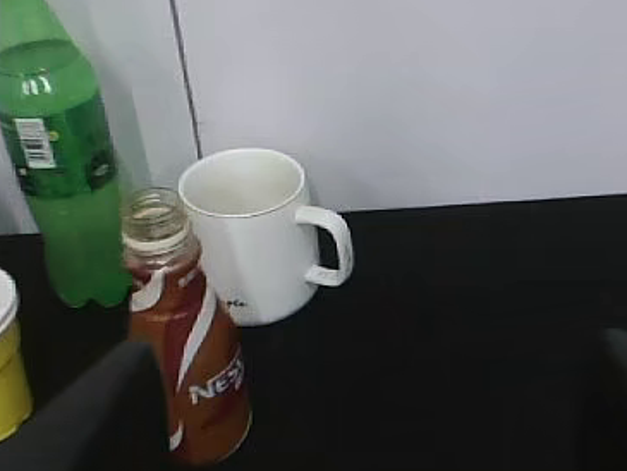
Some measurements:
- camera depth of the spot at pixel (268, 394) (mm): 476
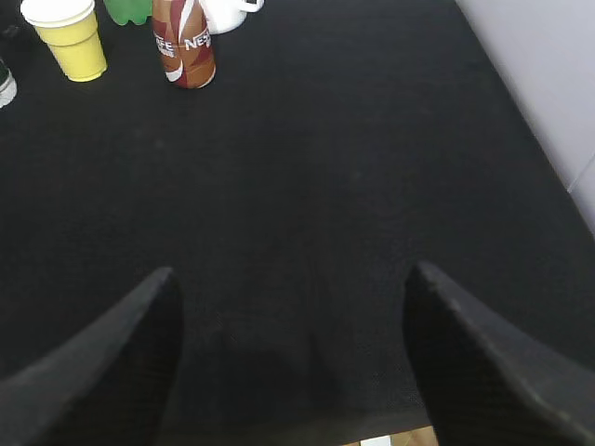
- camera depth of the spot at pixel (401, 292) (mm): 361
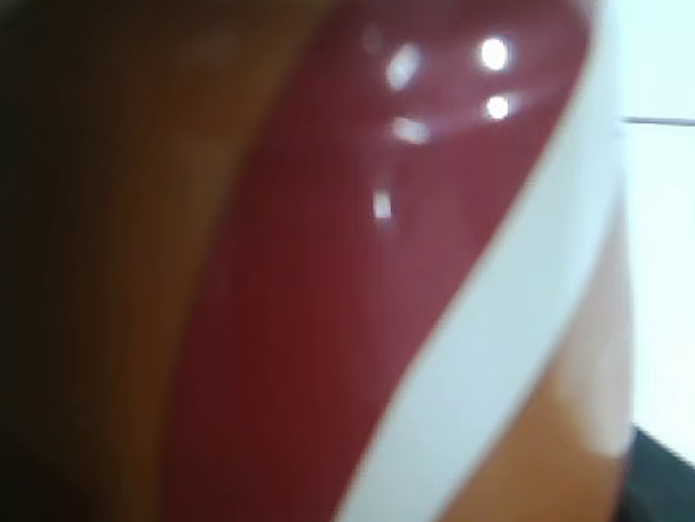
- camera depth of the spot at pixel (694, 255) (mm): 489
